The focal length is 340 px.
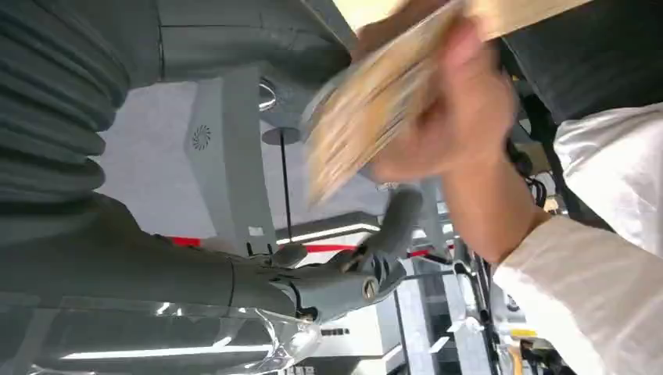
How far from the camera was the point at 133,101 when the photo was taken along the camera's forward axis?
1703mm

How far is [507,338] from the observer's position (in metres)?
1.438

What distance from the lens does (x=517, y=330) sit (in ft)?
4.668

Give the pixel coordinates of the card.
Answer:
[367,94]
